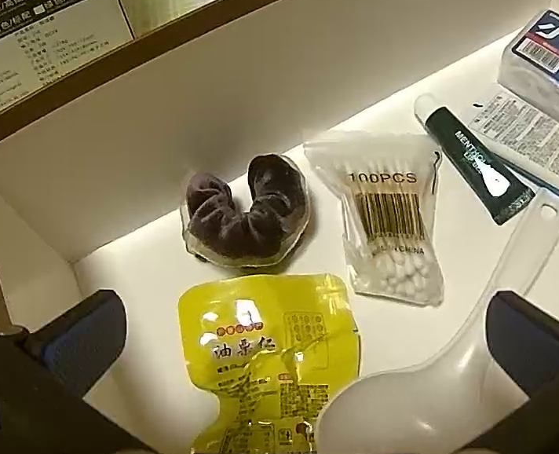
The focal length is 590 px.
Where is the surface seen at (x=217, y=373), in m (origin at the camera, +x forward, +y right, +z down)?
(0.251, -0.027, 0.064)

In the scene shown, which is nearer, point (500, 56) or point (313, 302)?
point (313, 302)

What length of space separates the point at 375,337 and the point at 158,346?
0.104 meters

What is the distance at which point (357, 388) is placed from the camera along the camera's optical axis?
0.771 feet

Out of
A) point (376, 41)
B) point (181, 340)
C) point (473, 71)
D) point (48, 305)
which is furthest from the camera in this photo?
point (473, 71)

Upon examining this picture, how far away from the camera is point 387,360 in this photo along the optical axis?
0.859 feet

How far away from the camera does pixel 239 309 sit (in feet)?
0.846

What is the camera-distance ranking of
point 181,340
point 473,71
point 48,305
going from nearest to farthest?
point 48,305
point 181,340
point 473,71

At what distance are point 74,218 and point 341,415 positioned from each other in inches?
6.04

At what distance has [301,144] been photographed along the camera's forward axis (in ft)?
1.036

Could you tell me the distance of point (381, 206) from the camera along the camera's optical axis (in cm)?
26.7

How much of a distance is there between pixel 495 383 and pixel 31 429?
222 millimetres

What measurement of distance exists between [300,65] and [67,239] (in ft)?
0.472

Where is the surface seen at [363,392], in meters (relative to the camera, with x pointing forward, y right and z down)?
(0.234, 0.034, 0.069)

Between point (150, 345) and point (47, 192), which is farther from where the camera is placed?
point (150, 345)

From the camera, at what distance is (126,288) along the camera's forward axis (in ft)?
0.960

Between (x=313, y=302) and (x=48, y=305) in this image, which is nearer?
(x=48, y=305)

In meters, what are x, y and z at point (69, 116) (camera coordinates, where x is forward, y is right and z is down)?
(0.221, -0.084, -0.042)

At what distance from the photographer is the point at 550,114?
29.9cm

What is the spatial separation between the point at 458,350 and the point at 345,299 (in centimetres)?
6.0

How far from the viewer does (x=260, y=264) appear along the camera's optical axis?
0.266m

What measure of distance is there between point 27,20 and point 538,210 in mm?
296

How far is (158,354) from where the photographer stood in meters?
0.276
